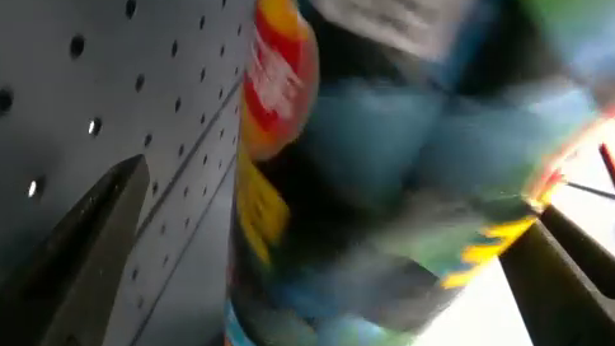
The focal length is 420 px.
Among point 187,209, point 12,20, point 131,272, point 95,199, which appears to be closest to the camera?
point 12,20

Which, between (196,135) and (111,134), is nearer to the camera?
(111,134)

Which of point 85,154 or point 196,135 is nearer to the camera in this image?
point 85,154

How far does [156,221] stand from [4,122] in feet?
0.319

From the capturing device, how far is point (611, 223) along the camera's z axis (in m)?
0.312

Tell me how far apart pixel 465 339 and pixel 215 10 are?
7.71 inches

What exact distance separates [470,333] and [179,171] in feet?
0.547

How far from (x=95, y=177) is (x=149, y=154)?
0.032 metres

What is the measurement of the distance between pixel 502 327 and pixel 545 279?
0.150 meters

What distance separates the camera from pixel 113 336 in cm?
15.4

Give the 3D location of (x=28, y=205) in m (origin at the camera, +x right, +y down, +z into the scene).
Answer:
(-0.062, 0.007, 0.088)

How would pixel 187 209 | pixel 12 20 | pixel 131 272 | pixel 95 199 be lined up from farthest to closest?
1. pixel 187 209
2. pixel 131 272
3. pixel 95 199
4. pixel 12 20

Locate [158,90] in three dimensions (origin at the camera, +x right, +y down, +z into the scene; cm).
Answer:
(-5.0, -2.8, 13.8)

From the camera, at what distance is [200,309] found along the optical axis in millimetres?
189

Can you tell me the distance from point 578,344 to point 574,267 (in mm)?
15

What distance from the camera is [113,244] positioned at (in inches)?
3.69

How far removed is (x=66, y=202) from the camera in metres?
0.102

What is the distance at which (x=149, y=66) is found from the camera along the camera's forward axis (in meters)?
0.127

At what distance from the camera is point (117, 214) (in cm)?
9.6

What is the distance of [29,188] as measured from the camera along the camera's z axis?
0.284ft

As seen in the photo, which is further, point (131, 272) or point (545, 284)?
point (131, 272)

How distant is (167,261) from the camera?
0.190 m

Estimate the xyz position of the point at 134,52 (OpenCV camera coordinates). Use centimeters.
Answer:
(-4.9, -3.4, 11.6)
